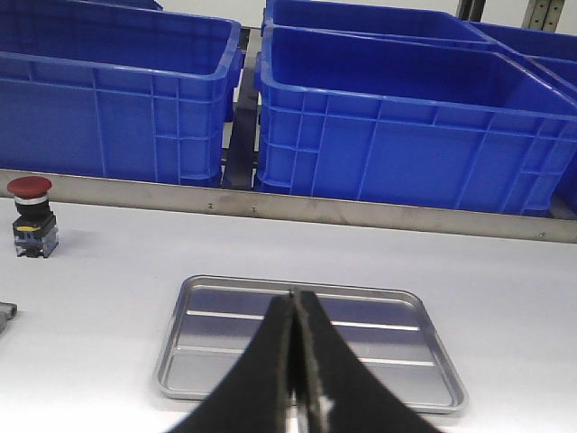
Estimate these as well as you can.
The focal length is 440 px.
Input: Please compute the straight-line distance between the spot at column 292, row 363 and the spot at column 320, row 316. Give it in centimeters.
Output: 1.4 centimeters.
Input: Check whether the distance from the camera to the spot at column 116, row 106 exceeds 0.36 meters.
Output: Yes.
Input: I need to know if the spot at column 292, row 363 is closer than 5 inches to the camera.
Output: Yes.
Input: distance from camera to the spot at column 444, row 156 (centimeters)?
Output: 56.7 centimeters.
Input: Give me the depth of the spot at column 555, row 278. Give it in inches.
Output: 21.1 inches.
